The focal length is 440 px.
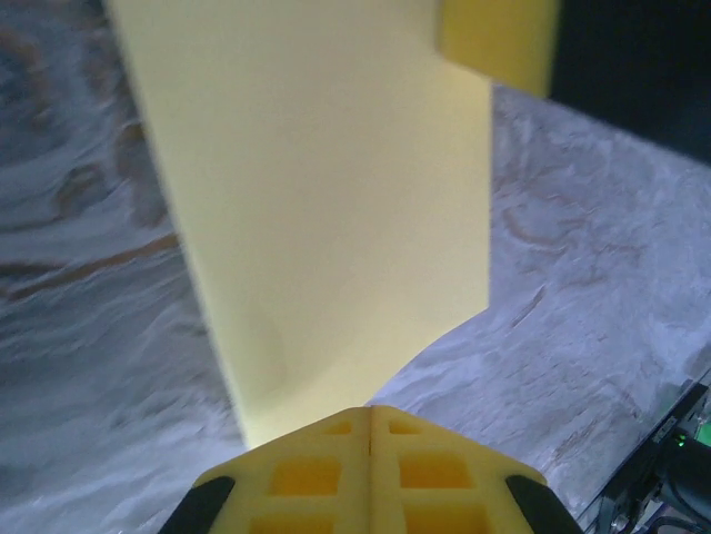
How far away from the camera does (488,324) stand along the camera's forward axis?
16.3cm

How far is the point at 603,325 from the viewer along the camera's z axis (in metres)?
0.23

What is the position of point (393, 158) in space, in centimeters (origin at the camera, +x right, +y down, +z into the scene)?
(0.9, -2.8, 11.4)

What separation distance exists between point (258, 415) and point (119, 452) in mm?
31

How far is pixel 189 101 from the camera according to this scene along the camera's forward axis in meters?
0.08

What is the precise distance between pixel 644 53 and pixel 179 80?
3.26 inches

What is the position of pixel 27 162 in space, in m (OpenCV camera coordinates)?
(-0.053, -0.017, 0.068)

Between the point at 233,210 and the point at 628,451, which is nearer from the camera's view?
the point at 233,210

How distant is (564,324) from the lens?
0.20 metres

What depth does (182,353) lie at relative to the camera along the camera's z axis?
0.304 feet

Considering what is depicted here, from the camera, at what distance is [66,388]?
8.1 centimetres

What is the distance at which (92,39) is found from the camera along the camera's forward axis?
69 mm

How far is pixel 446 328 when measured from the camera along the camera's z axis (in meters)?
0.15

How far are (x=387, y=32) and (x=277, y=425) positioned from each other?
0.10m

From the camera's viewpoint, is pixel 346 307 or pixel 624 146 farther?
pixel 624 146

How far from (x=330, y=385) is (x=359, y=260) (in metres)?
0.04

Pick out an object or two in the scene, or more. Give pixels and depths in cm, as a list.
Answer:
- paper [322,189]: 10.3 cm

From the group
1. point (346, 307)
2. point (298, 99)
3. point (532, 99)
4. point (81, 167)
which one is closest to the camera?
point (81, 167)
